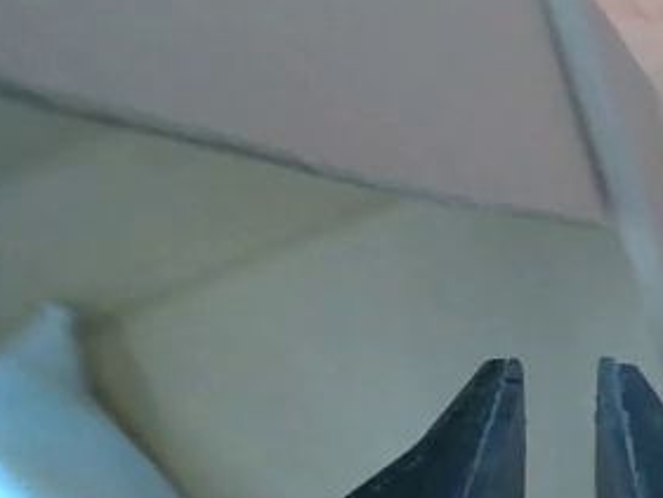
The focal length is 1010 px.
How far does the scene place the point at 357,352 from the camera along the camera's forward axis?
0.27 metres

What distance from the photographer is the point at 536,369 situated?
0.788ft

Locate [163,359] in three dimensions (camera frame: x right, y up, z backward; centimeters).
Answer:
(-4.3, -3.1, -29.3)

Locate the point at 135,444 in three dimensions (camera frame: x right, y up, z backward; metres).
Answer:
(-0.051, -0.054, -0.293)

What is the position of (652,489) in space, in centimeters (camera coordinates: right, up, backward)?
(3.0, -2.3, -9.1)

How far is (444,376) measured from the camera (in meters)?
0.25

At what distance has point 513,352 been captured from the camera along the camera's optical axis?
244 millimetres

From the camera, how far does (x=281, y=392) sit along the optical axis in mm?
274

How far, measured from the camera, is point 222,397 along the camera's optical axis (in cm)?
28.3

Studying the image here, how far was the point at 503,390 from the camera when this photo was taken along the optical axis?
0.422ft

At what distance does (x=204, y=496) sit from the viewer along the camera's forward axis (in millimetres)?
280

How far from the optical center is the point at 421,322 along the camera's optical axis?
25.8 cm
